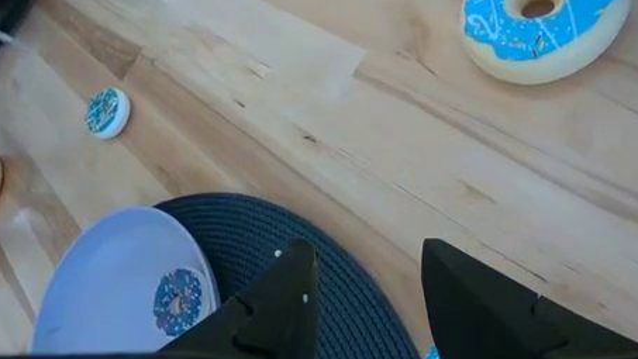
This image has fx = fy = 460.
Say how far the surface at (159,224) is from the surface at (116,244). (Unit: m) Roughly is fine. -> approximately 0.06 m
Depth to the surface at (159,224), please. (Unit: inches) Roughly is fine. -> approximately 13 in
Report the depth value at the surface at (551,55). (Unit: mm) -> approximately 224 mm
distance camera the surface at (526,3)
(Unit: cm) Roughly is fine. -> approximately 24 cm
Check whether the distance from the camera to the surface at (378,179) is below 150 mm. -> no
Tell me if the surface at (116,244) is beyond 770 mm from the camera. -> no
